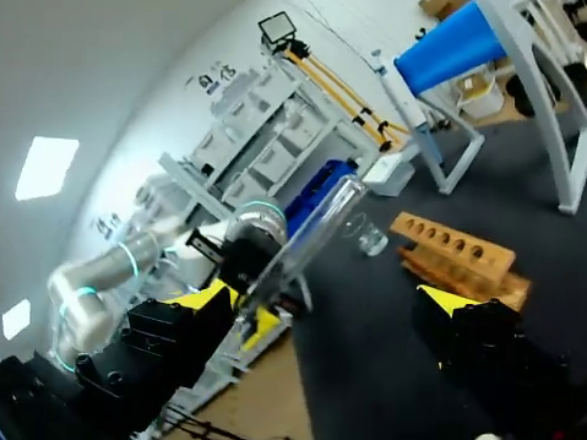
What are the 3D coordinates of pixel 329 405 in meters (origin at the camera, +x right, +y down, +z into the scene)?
(0.047, 0.307, 0.344)

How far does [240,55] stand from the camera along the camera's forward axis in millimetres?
2194

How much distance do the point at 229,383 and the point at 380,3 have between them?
184.16 inches

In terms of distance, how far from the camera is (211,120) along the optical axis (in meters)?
2.306

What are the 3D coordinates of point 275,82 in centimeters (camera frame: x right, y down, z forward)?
(-16.4, -104.6, 178.9)

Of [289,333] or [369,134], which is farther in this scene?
[289,333]

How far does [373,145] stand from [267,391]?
2177mm

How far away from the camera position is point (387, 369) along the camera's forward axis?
0.311m

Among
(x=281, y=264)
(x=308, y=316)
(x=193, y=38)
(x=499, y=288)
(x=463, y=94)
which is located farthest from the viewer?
(x=193, y=38)

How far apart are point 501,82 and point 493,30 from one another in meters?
2.661

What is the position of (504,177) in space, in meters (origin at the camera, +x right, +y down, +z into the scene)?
(0.359, -0.067, 0.331)

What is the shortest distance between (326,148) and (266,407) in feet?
7.793

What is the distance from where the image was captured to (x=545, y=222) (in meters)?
0.214

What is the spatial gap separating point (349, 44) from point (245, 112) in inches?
56.17

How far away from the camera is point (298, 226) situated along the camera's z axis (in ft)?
6.272

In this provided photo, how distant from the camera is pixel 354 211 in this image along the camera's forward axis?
836 millimetres

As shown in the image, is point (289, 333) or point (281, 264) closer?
point (281, 264)

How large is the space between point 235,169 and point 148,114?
1.176 m

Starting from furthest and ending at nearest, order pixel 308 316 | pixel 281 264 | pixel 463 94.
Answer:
pixel 463 94
pixel 308 316
pixel 281 264

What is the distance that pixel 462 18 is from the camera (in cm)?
17.4

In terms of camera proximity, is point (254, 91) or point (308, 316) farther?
point (254, 91)

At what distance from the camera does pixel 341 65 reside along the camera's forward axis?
89.52 inches

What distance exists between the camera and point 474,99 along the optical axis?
63.44 inches
